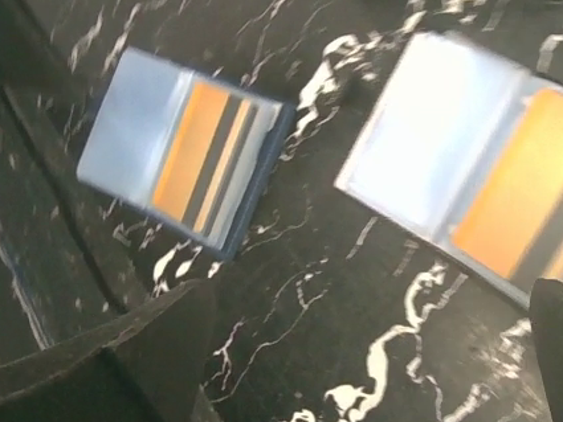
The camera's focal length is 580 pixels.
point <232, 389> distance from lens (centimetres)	35.3
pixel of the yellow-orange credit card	<200, 152>
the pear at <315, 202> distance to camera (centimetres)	Can't see any pear
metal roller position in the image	Not in this picture
